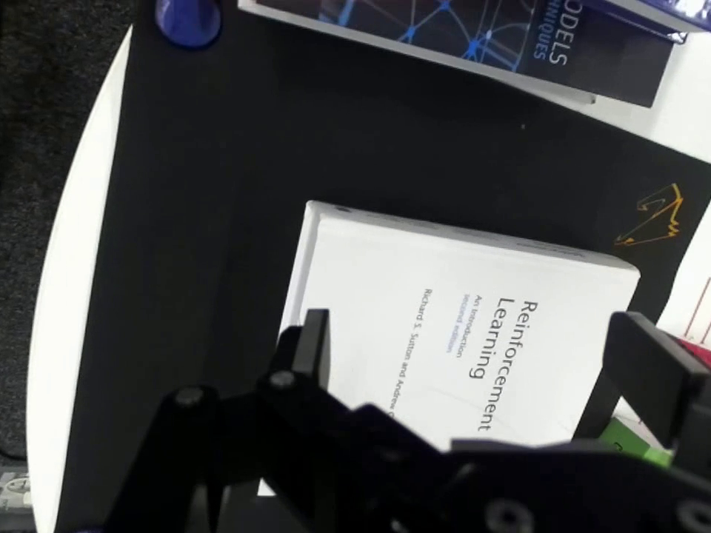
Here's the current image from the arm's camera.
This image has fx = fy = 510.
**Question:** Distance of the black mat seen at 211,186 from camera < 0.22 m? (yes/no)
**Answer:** No

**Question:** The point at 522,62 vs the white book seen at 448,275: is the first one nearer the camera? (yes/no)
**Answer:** Yes

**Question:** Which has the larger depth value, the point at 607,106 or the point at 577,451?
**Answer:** The point at 607,106

